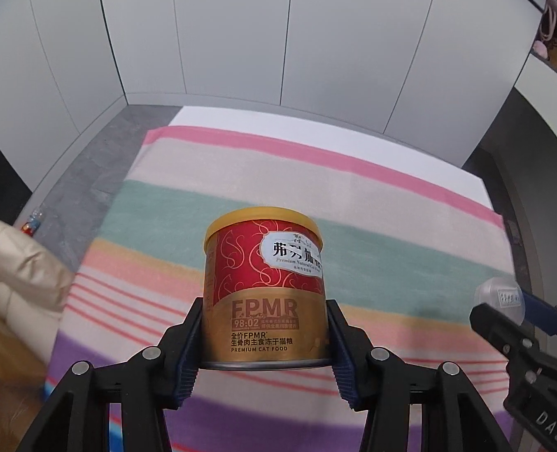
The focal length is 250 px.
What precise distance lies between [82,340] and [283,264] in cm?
21.7

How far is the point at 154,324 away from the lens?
188 mm

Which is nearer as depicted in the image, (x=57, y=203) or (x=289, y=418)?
(x=289, y=418)

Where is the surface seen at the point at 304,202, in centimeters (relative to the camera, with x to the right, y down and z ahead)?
(2.9, -2.5, 27.2)

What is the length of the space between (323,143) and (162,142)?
220 mm

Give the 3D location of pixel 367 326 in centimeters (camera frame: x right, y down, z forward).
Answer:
(8.1, 9.0, 20.6)

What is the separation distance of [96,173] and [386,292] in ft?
3.720

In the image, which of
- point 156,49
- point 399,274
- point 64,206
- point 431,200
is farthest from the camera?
point 156,49

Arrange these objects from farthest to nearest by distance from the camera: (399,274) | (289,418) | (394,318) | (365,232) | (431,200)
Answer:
(431,200)
(365,232)
(399,274)
(394,318)
(289,418)

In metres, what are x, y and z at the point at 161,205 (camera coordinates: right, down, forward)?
(-0.126, -0.024, 0.253)

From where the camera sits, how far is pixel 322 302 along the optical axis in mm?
97

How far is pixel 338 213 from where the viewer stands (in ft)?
0.885

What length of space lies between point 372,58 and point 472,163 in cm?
97.2

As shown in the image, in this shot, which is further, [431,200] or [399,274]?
[431,200]

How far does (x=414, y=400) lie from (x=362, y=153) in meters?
0.321

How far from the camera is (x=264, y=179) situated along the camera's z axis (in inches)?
11.23

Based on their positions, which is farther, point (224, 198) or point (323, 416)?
point (224, 198)

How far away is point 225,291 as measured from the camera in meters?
0.089

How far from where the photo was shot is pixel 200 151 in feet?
0.991

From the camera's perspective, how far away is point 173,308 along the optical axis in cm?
19.8

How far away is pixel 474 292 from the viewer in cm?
23.2

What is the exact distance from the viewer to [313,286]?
0.095m
